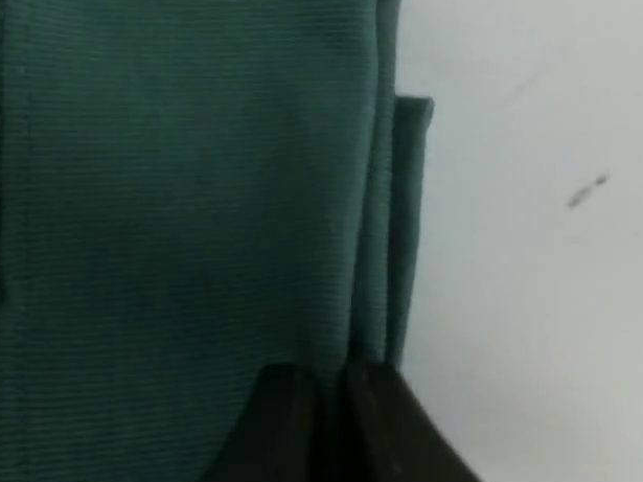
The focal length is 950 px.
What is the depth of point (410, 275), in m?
0.12
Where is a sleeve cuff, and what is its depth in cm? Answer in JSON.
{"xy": [193, 139], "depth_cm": 12.5}
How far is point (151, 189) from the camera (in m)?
0.12
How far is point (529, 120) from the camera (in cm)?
12.6
